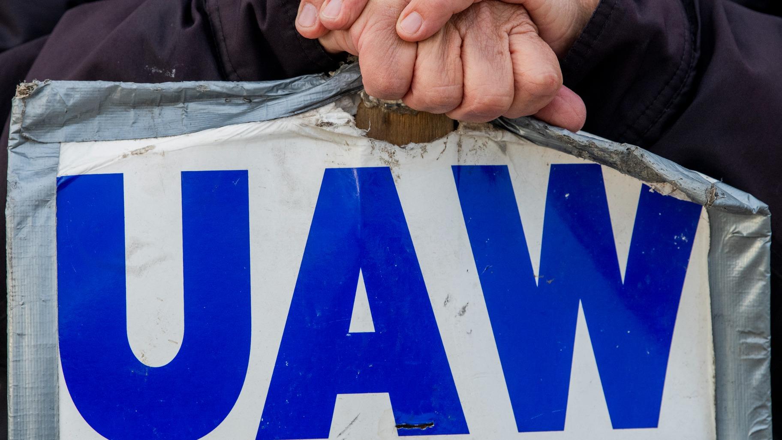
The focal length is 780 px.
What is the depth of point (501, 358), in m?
0.339
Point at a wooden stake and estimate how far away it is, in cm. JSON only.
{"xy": [399, 122], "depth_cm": 33.3}
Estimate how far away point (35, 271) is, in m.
0.317
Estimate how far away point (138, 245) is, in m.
0.324
